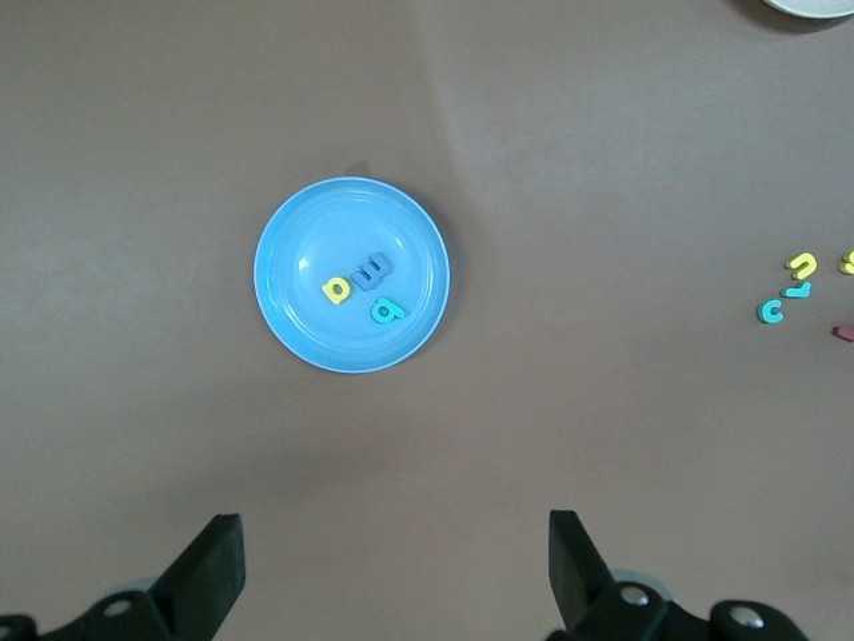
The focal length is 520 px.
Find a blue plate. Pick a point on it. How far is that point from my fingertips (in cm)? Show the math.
Where the fingertips would meet: at (398, 522), depth: about 16.4 cm
Blue plate: at (322, 243), depth: about 53.5 cm
Ahead = object depth - fingertip depth = 53.5 - 16.4 = 37.1 cm
Right of the fingertips: about -10.2 cm
Down from the fingertips: about -14.8 cm
Straight-line distance = sqrt(ahead^2 + right^2 + down^2) = sqrt(37.1^2 + (-10.2)^2 + (-14.8)^2) = 41.2 cm
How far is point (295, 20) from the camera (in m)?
0.510
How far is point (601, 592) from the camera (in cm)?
11.1
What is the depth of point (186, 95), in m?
0.520
